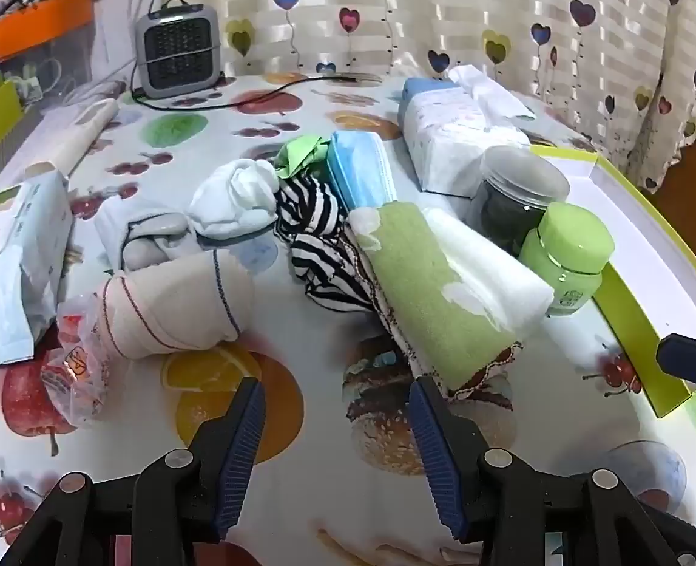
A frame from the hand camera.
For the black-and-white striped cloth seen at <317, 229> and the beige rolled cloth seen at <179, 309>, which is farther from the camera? black-and-white striped cloth
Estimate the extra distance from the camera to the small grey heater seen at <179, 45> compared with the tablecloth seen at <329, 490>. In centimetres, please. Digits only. 25.0
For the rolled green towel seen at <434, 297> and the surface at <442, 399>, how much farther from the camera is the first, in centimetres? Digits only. 7.1
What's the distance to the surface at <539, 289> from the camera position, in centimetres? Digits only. 20.1
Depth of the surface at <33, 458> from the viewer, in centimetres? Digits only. 13.0
